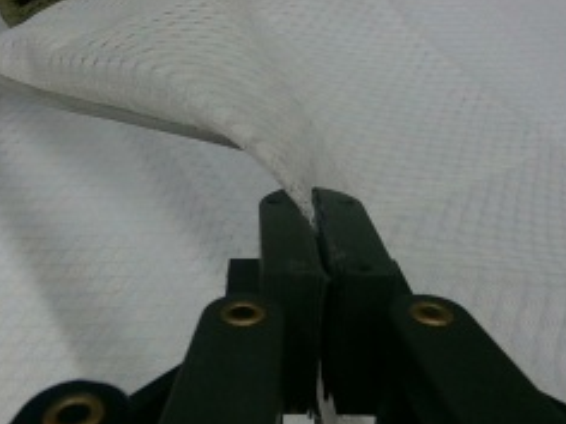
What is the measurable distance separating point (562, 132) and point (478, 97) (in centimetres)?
4.2

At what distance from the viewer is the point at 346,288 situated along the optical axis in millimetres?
77

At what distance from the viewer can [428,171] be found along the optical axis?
9.20 inches

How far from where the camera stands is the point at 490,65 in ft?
0.889

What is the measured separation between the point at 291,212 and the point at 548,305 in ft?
0.489

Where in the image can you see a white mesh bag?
(495, 94)

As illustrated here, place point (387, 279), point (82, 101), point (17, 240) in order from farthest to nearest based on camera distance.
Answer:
point (17, 240) > point (82, 101) > point (387, 279)

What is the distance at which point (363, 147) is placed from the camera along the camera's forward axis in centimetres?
23.8

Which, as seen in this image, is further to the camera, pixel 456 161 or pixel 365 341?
pixel 456 161

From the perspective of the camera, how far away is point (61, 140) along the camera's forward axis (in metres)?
0.229

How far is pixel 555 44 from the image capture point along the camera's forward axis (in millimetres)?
283

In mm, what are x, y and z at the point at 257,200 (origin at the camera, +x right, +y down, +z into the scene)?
(-11, -5, 219)

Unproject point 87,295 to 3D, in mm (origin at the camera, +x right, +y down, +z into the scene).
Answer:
(-73, 31, 193)

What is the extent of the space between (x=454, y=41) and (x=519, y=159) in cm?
7.9

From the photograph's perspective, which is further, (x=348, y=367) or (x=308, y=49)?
(x=308, y=49)

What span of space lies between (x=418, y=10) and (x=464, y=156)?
0.102m

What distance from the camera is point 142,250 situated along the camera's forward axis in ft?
0.668

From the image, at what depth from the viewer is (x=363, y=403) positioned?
0.081 meters
